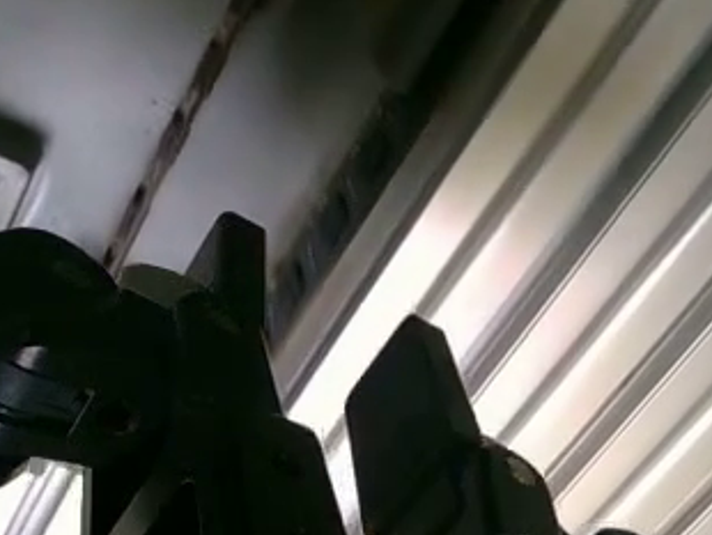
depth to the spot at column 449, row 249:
21 centimetres
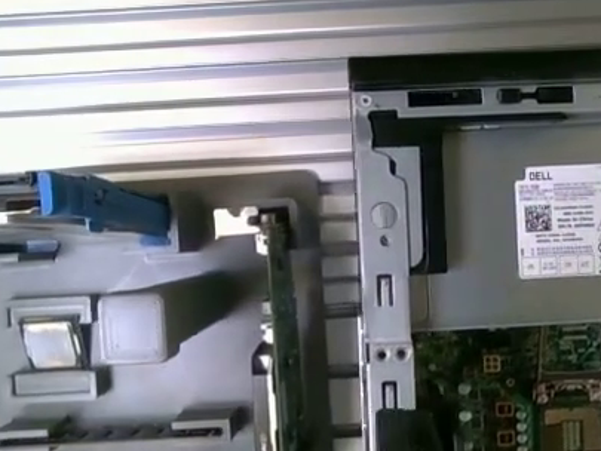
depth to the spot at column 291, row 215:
34 centimetres
